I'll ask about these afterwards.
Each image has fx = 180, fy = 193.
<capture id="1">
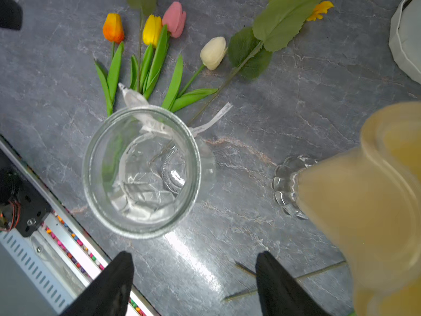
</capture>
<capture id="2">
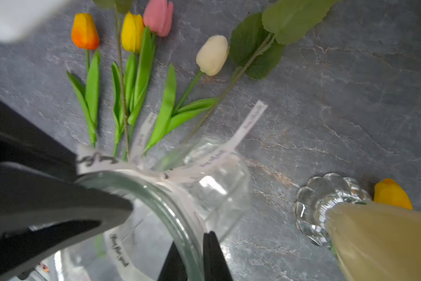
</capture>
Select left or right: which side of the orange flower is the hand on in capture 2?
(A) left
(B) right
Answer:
B
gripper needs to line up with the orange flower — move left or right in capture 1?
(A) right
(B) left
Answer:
B
